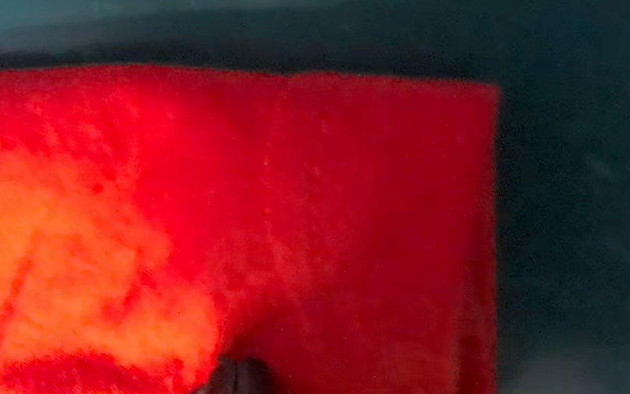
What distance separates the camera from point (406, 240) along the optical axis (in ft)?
0.241

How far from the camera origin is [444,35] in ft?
0.204

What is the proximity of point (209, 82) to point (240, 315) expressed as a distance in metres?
0.036

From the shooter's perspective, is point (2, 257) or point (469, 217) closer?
point (469, 217)

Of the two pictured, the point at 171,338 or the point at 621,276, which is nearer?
the point at 621,276

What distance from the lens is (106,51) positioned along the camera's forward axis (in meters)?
0.074

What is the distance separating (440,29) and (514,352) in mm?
45

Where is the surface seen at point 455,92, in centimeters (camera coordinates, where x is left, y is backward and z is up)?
(-1.6, -6.5, 1.2)

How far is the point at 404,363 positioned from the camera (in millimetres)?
83

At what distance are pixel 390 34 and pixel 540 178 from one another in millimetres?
24

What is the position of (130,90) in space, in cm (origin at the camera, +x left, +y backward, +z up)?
(2.7, -7.2, 1.5)

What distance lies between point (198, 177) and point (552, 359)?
5.3 centimetres

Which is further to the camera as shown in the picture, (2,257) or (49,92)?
(2,257)

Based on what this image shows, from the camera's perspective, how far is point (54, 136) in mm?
78

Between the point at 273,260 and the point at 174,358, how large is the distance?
3.0cm

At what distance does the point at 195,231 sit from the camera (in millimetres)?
81

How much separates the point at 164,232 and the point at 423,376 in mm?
43

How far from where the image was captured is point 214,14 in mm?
67

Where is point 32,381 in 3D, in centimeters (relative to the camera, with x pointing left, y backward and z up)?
(6.1, -11.0, -3.7)

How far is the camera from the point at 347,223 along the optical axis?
0.244ft

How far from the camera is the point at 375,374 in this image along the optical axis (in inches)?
3.34
